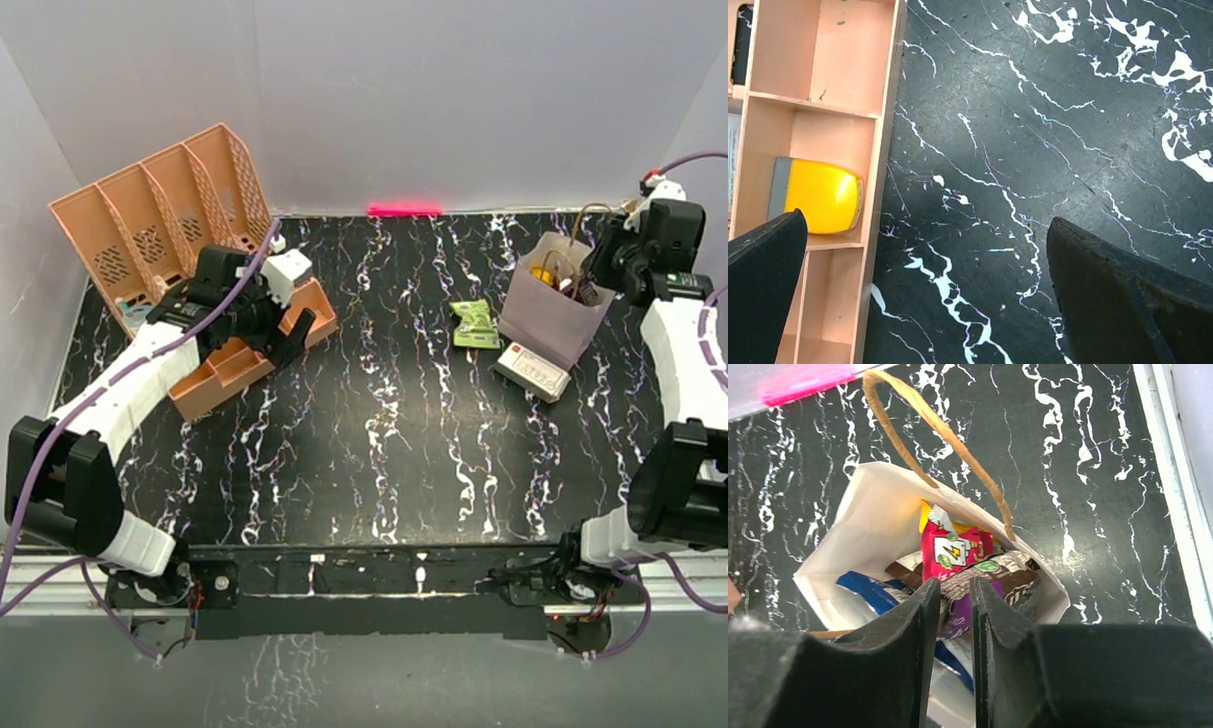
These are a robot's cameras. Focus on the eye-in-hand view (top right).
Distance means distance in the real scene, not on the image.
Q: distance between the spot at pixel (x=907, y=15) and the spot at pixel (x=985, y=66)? That's roughly 6.5cm.
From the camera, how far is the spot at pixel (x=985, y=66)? It's about 28.3cm away.
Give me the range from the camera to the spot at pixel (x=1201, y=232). Roughly 30.0cm from the viewpoint.
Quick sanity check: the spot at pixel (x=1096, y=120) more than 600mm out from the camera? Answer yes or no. No.
